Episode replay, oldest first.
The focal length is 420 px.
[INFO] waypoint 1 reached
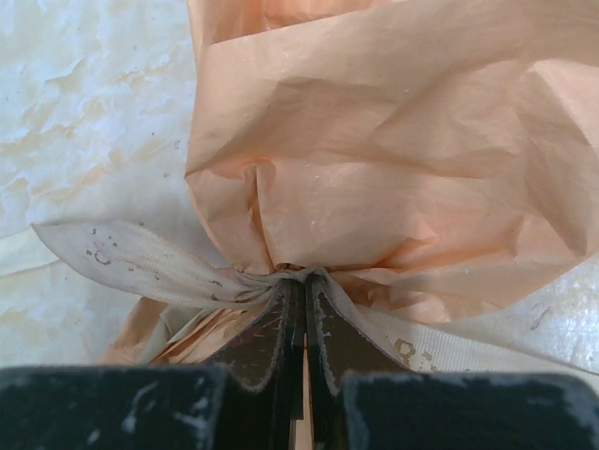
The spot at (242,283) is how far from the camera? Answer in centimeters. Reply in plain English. The spot at (242,283) appears at a camera distance of 14.7 cm.
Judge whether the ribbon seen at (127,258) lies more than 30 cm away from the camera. no
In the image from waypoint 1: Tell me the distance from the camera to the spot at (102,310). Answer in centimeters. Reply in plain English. The camera sees the spot at (102,310) at a depth of 20.7 cm.
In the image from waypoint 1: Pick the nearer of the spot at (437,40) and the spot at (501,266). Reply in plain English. Of the spot at (501,266) and the spot at (437,40), the one nearer the lens is the spot at (437,40).
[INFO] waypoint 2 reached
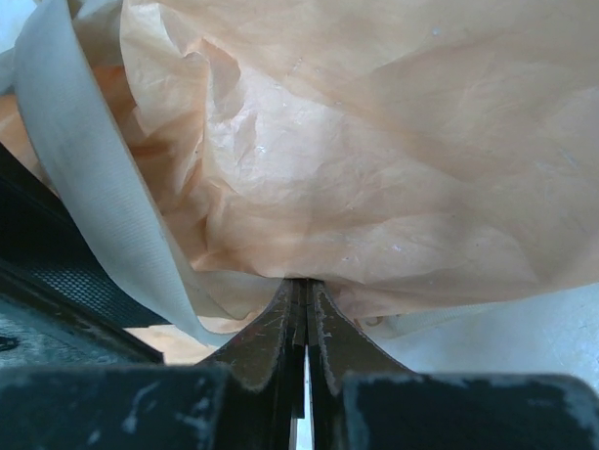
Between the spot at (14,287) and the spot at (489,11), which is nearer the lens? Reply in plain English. Depth-wise, of the spot at (489,11) and the spot at (14,287), the nearer is the spot at (14,287).
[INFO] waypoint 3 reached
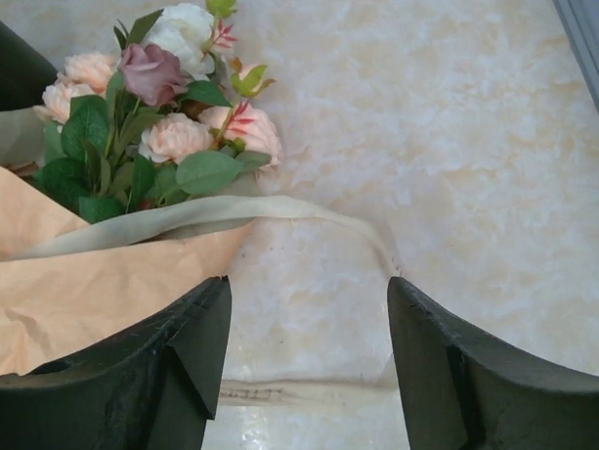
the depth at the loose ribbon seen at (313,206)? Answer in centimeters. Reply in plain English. The depth of the loose ribbon seen at (313,206) is 38.3 cm.
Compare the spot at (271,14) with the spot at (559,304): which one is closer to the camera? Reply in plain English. Checking the spot at (271,14) against the spot at (559,304), the one with less depth is the spot at (559,304).
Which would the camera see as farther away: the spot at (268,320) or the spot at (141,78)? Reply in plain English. Of the spot at (268,320) and the spot at (141,78), the one sitting further away is the spot at (268,320).
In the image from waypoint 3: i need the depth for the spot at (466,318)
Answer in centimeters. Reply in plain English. The spot at (466,318) appears at a camera distance of 35.5 cm.
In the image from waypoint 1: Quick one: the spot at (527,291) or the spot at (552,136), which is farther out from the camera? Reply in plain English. Of the spot at (552,136) and the spot at (527,291), the camera is farther from the spot at (527,291).
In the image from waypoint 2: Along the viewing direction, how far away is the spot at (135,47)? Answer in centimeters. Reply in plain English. From where the picture was taken, the spot at (135,47) is about 13.5 cm away.
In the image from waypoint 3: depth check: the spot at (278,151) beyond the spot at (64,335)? yes
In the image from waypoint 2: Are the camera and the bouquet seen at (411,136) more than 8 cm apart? yes
